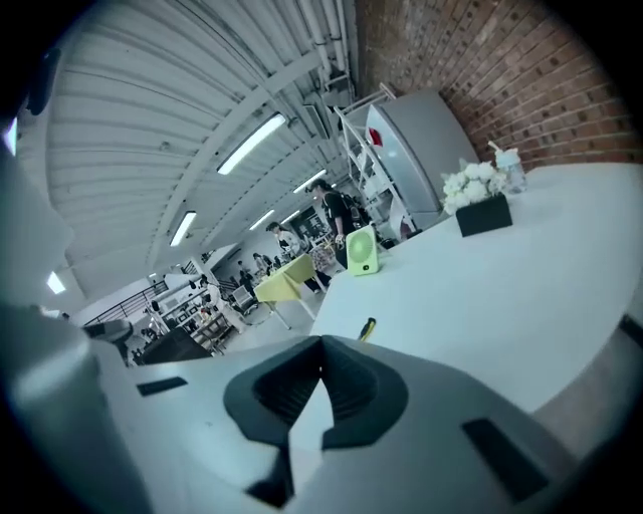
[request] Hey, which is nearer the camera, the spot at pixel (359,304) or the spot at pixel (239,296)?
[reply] spot at pixel (359,304)
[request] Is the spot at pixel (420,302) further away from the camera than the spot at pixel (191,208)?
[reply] no
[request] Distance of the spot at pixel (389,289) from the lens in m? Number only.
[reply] 0.36
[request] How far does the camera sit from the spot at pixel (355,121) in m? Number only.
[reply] 1.36
